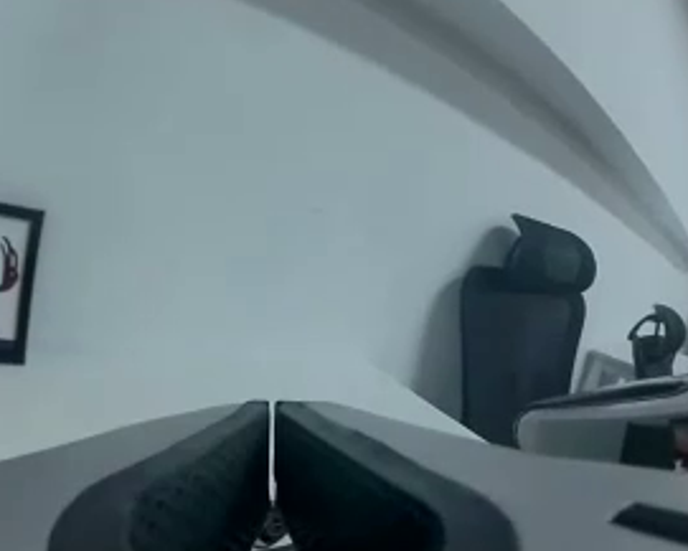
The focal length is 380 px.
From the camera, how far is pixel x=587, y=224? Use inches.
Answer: 52.6 inches from the camera.
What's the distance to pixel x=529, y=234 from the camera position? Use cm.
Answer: Estimated at 91.5 centimetres.
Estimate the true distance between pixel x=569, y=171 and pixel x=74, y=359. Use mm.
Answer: Straight line: 1390 millimetres.
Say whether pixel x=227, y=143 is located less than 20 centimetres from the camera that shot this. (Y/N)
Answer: N
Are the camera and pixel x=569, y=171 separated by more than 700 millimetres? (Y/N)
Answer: Y
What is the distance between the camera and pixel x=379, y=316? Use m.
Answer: Approximately 0.790 metres.
